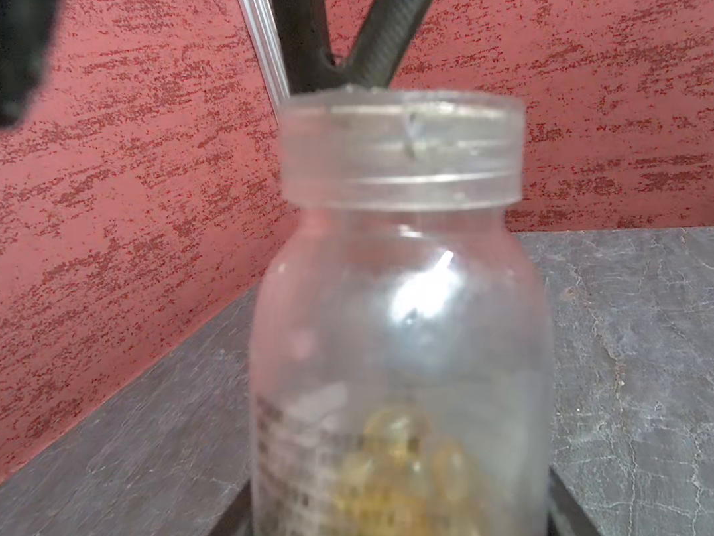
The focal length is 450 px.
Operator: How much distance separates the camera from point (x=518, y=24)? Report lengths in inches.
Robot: 20.7
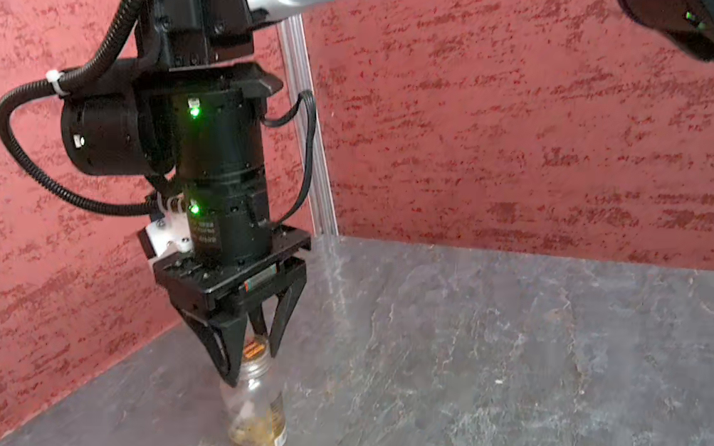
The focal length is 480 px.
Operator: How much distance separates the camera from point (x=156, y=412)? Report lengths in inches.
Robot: 19.0
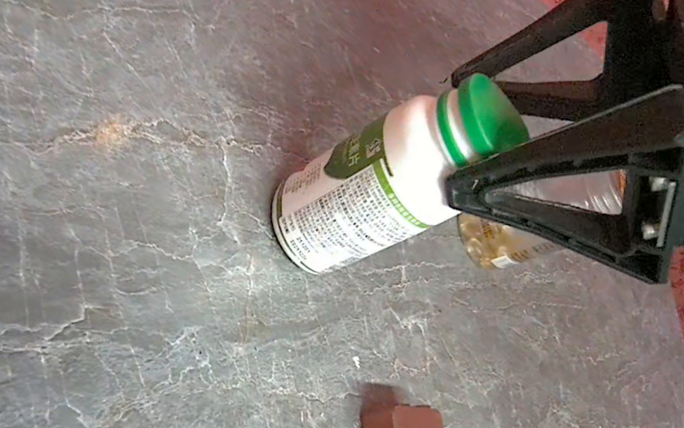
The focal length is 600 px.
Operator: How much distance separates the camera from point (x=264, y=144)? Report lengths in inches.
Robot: 12.5
